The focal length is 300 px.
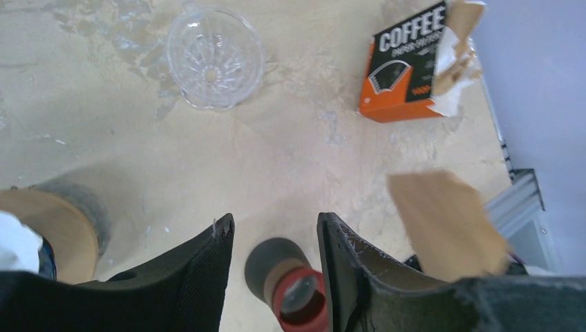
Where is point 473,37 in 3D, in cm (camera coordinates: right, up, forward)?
(36.2, 26.9, 60.4)

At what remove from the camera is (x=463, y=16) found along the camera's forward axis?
35.0 cm

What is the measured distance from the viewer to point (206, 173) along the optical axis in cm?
39.6

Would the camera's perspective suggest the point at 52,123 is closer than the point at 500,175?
Yes

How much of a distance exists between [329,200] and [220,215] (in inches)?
6.51

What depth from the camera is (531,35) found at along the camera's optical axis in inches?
20.63

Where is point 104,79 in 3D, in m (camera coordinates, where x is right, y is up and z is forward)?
(-0.232, 0.107, 0.353)

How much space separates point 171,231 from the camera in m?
0.382

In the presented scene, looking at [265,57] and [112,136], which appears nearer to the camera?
[112,136]

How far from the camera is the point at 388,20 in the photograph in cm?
50.2

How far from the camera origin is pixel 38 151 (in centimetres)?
33.1

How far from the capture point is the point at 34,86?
329 mm

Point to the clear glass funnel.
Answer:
[214,57]

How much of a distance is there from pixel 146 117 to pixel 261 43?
0.187 m

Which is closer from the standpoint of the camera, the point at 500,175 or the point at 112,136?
the point at 112,136

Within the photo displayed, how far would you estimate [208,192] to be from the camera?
1.304 ft

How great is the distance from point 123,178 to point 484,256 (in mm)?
377

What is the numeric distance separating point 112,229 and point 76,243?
0.107 metres
